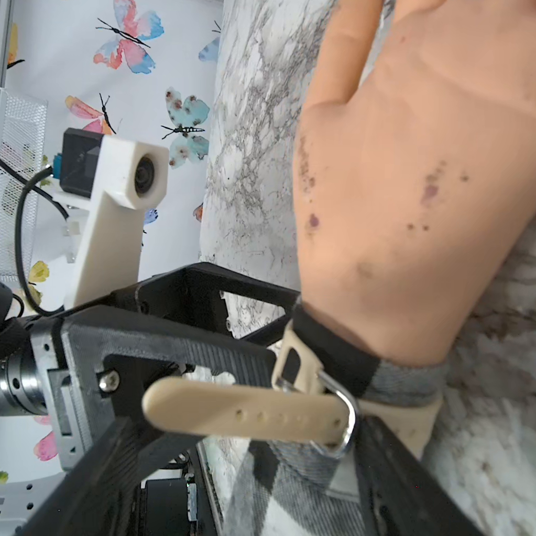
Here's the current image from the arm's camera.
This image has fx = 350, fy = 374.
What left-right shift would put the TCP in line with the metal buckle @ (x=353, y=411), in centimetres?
Should be 3.0 cm right.

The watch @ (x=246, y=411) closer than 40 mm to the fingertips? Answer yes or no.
Yes.

